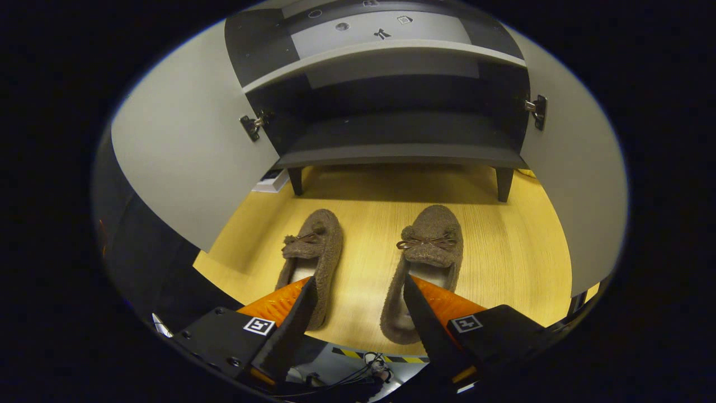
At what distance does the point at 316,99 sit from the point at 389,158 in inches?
14.27

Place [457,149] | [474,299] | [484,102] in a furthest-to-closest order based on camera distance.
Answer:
[484,102] > [457,149] > [474,299]

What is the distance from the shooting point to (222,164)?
0.219 m

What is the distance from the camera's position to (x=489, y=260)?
222mm

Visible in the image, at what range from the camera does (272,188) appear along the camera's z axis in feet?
1.532

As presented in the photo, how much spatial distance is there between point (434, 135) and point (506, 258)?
0.283m

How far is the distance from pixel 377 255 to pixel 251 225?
33.1cm

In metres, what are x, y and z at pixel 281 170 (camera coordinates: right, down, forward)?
(-0.229, -0.115, 0.484)

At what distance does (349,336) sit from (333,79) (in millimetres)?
644

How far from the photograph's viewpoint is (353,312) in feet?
0.728

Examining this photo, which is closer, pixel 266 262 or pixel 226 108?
pixel 226 108

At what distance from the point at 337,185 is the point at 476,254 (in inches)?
13.83

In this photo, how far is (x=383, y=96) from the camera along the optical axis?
1.307ft

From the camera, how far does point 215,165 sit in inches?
8.06

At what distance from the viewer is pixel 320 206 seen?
0.399 m

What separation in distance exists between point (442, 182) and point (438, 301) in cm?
33.6

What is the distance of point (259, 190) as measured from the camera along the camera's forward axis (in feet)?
1.627

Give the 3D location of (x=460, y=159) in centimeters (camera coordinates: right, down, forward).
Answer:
(15.5, -8.0, 23.3)

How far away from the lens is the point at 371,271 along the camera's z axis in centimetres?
26.7

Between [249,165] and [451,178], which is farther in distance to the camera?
[451,178]

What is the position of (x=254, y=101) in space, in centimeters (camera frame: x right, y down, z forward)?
(-20.2, -22.7, 24.4)

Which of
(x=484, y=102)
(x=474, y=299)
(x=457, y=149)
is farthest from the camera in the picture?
(x=484, y=102)

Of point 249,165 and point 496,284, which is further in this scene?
point 249,165
